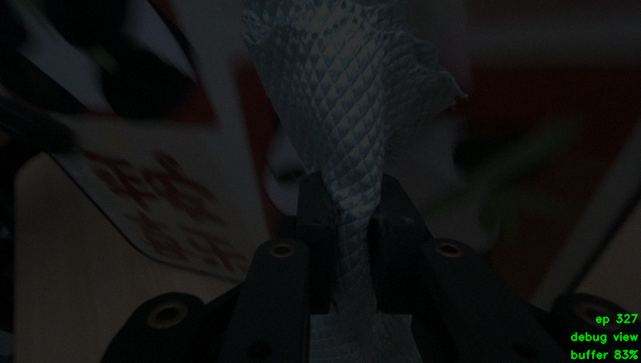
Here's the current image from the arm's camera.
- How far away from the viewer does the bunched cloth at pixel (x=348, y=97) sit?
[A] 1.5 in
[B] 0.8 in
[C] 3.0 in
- [C] 3.0 in
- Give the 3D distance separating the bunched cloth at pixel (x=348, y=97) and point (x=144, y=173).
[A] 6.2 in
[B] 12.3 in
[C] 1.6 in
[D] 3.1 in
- [A] 6.2 in
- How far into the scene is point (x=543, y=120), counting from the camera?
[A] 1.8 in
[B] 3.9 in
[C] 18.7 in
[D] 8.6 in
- [B] 3.9 in
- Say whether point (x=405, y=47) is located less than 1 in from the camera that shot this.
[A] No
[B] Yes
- [A] No
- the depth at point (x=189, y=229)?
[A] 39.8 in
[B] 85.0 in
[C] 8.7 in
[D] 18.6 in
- [C] 8.7 in
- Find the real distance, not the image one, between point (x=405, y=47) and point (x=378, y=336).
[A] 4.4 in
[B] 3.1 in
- [B] 3.1 in
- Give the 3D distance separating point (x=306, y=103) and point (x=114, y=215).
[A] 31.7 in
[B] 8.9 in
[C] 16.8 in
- [B] 8.9 in
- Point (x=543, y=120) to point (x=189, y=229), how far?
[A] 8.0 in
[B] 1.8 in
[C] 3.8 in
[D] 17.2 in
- [A] 8.0 in
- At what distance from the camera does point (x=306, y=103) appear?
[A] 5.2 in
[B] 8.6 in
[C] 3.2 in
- [C] 3.2 in
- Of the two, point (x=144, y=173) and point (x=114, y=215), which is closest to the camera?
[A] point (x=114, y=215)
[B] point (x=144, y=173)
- [B] point (x=144, y=173)
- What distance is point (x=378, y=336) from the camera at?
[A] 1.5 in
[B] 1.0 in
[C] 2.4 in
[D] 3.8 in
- [D] 3.8 in
